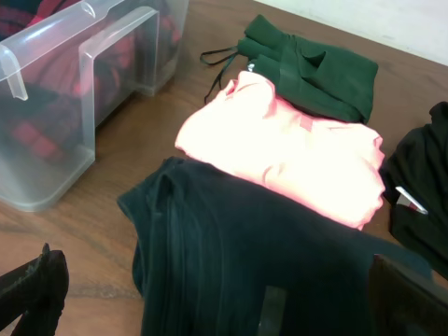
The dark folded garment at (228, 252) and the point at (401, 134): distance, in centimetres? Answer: 29.1
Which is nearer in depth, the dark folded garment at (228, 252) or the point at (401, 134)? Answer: dark folded garment at (228, 252)
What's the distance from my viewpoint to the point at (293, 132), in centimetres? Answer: 26.6
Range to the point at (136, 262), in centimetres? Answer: 19.1
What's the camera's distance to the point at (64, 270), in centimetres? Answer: 9.4
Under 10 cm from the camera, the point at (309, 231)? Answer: Nope.
